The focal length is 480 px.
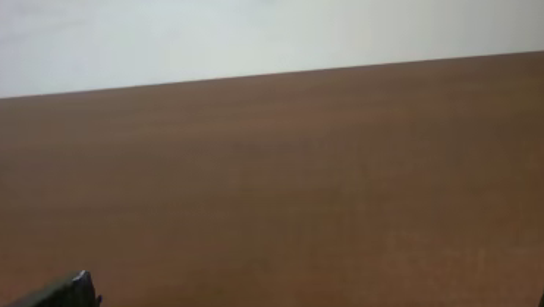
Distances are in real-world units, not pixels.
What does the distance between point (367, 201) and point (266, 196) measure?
0.087 meters

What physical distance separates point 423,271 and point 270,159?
192 millimetres

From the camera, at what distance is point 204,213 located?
1.338ft

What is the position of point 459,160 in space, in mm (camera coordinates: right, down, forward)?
(167, 7, 409)

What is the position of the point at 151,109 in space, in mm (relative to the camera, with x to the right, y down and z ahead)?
(-146, -55, 601)

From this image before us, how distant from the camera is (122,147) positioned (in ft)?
1.732

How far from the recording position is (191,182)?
45.2cm

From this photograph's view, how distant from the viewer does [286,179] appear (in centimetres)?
42.9

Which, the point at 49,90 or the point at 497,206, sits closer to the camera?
the point at 497,206

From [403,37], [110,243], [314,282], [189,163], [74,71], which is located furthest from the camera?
[74,71]

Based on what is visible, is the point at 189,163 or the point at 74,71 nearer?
the point at 189,163

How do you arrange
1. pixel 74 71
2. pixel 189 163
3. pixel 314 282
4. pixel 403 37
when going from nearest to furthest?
1. pixel 314 282
2. pixel 189 163
3. pixel 403 37
4. pixel 74 71

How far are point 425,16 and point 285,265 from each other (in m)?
0.381

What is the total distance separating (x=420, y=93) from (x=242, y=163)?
0.220 m

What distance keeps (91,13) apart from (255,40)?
8.25 inches

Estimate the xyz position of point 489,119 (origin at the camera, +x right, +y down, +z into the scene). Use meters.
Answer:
(0.219, -0.034, 0.459)

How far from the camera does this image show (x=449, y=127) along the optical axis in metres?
0.458

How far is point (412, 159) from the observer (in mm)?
423

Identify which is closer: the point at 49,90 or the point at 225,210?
the point at 225,210

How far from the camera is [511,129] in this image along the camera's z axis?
0.438 metres

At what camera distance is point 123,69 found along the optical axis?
652mm

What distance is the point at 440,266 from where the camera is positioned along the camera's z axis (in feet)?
1.036

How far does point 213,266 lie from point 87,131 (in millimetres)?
301
